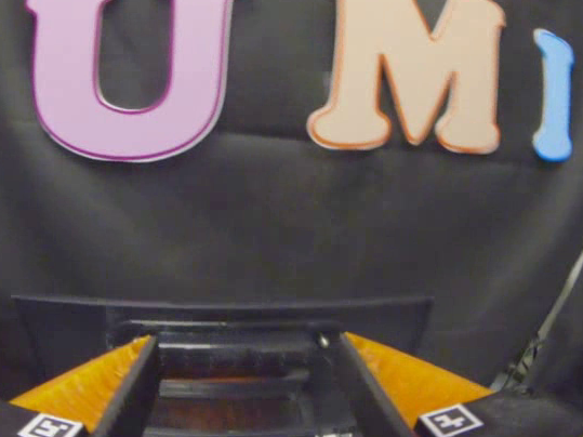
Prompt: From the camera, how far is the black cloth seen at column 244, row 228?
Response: 19.0 inches

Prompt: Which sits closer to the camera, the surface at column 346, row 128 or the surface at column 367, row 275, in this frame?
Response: the surface at column 346, row 128

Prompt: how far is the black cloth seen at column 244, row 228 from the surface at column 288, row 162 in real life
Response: 4.7 inches

